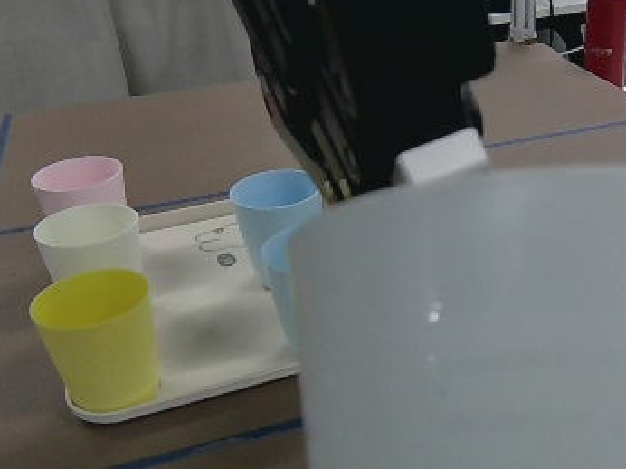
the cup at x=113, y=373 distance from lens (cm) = 56.1
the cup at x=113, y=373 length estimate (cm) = 9.7
